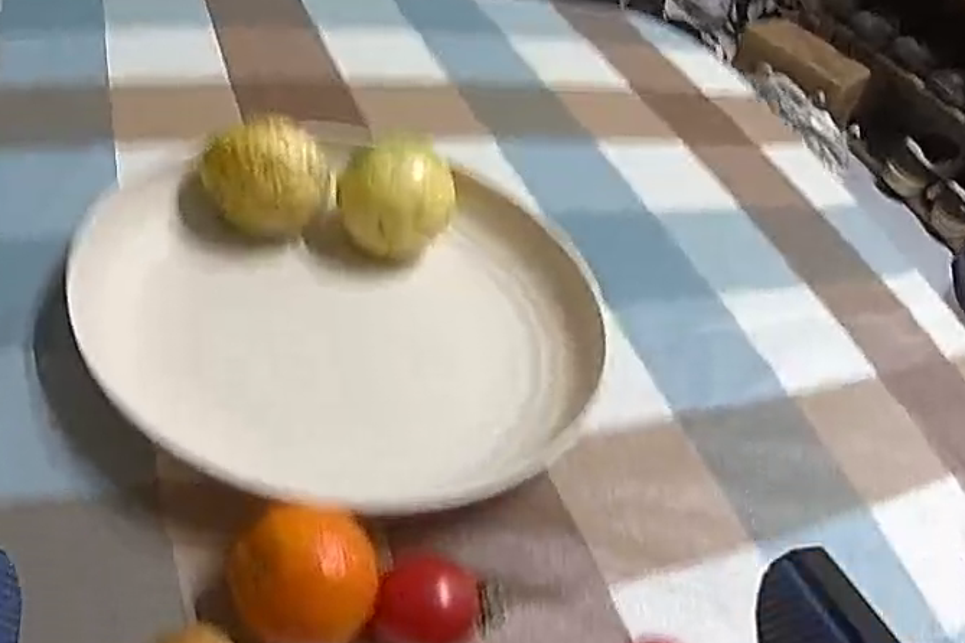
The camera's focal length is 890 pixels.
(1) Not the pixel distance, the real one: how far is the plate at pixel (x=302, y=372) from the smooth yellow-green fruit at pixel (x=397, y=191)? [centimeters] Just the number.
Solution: 8.1
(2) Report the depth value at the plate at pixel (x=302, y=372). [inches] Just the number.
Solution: 12.4
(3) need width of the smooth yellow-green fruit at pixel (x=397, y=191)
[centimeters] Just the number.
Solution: 4.8
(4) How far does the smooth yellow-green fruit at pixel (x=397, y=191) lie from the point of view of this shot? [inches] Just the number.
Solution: 13.5
